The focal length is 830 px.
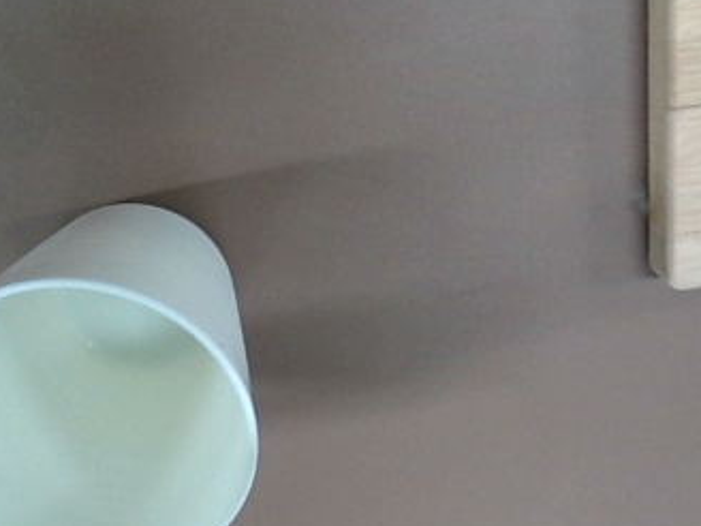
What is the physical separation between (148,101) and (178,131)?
0.037ft

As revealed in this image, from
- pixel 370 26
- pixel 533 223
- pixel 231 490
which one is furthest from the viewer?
pixel 533 223

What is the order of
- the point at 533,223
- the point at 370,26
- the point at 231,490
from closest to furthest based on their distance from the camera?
the point at 231,490
the point at 370,26
the point at 533,223

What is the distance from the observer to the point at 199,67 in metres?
0.225

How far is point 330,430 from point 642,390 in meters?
0.105

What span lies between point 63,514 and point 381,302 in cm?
11.0

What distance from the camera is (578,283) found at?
0.259 m

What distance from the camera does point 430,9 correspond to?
22.4 cm

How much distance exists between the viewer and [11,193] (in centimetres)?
23.3

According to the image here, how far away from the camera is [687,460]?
0.944ft

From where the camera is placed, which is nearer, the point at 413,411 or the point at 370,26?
the point at 370,26

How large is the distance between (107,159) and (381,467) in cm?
13.4

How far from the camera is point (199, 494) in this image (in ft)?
0.645

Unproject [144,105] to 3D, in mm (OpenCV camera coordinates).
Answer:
(-56, -43, 227)

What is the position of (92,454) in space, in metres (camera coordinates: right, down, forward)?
(-0.068, 0.051, 0.215)

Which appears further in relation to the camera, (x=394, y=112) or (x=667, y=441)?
(x=667, y=441)

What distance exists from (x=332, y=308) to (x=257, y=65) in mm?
76

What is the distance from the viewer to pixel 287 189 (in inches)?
9.43

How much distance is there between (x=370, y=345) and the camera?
261 millimetres

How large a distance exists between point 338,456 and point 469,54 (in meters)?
0.135

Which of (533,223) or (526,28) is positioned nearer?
(526,28)

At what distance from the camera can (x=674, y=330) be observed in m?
0.268

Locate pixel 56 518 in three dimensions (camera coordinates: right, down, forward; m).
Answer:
(-0.072, 0.063, 0.197)
